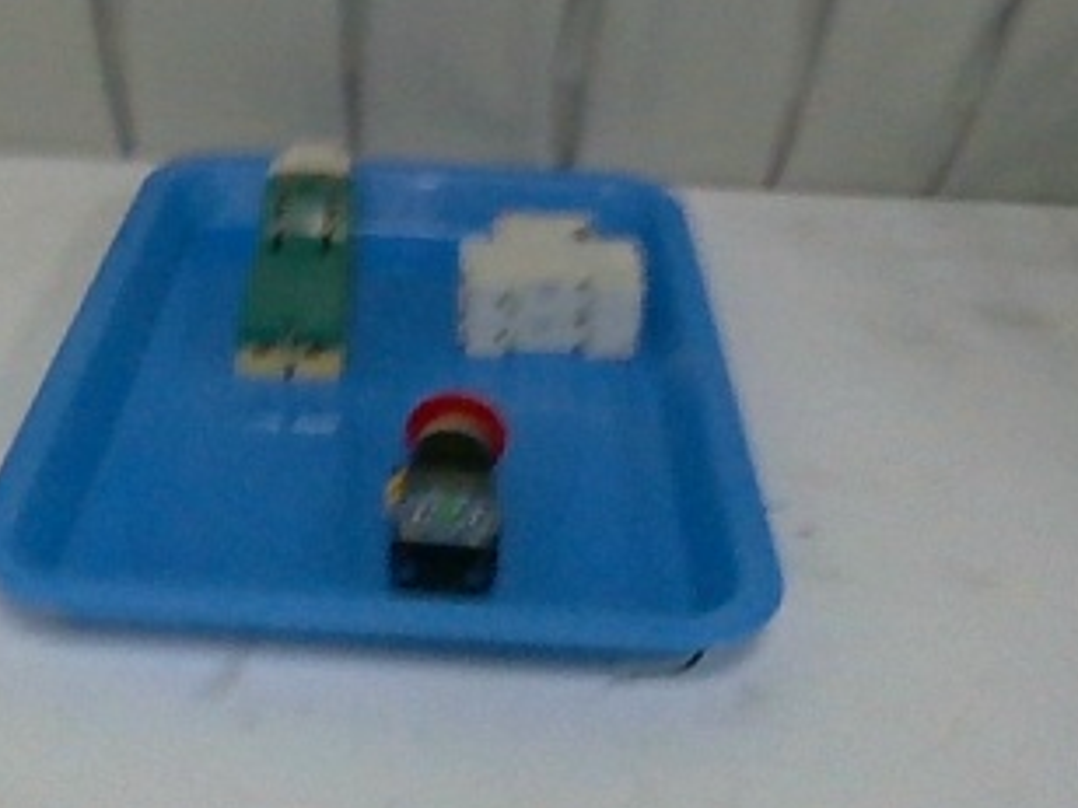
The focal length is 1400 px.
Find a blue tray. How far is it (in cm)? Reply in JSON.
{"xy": [134, 508], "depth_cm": 51.6}
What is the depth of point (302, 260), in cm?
63.1
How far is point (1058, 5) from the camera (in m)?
0.67
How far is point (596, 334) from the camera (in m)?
0.61
